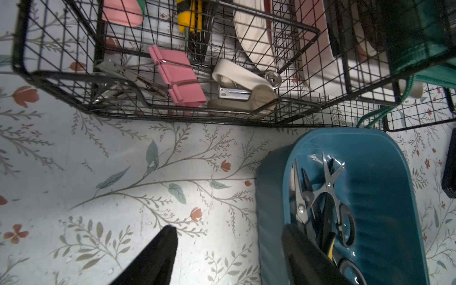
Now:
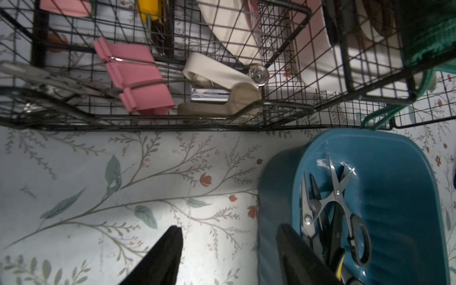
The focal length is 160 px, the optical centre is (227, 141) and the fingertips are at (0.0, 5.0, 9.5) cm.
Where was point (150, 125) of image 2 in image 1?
[183, 117]
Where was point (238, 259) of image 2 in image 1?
[251, 236]
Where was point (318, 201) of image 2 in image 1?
[311, 192]
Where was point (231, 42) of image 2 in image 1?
[253, 52]
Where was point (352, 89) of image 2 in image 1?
[350, 91]
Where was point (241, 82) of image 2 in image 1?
[260, 84]
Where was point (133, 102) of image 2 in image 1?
[180, 96]
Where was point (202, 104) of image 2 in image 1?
[228, 101]
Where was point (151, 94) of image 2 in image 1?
[190, 91]
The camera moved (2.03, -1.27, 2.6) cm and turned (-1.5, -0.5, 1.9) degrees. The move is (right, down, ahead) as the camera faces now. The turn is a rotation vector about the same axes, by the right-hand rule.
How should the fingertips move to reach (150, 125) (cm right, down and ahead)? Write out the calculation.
Same point in image 1: (183, 117)
Lens distortion: small
Without the rotation = (183, 117) rotated by (1.5, 0.5, -1.9) degrees = (183, 114)
Shift in x = 183 − 150 = 33 px
Pixels from centre = 183 − 227 = -44 px
Depth = (focal length × move right − pixels from centre × move ahead) ÷ shift = (160 × 2.03 − (-44) × 2.6) ÷ 33 = (324.8 − (-114.4)) ÷ 33 = 439.2 ÷ 33 = 13.3 cm
Right of the camera = (x − centre x) × depth ÷ focal length = (150 − 227) × 13.3 ÷ 160 = -6.4 cm
Down from the camera = (y − centre y) × depth ÷ focal length = (125 − 141) × 13.3 ÷ 160 = -1.3 cm
From the fingertips = (right, down, depth) − fingertips = (-6.4, -1.3, 13.3) − (0.0, 5.0, 9.5) = (-6.4, -6.3, 3.8) cm
Between the fingers? no
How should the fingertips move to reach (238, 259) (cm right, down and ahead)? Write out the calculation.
Same point in image 1: (251, 236)
Lens distortion: small
Without the rotation = (251, 236) rotated by (1.5, 0.5, -1.9) degrees = (255, 230)
Shift in y = 230 − 259 = -29 px
Pixels from centre = 230 − 141 = 89 px
Depth = (focal length × move down − pixels from centre × move ahead) ÷ shift = (160 × (-1.27) − 89 × 2.6) ÷ (-29) = (-203.2 − 231.4) ÷ (-29) = -434.6 ÷ (-29) = 15.0 cm
Right of the camera ≈ 1.0 cm
Down from the camera ≈ 10.3 cm
From the fingertips = (right, down, depth) − fingertips = (1.0, 10.3, 15.0) − (0.0, 5.0, 9.5) = (1.0, 5.3, 5.5) cm
Between the fingers? no
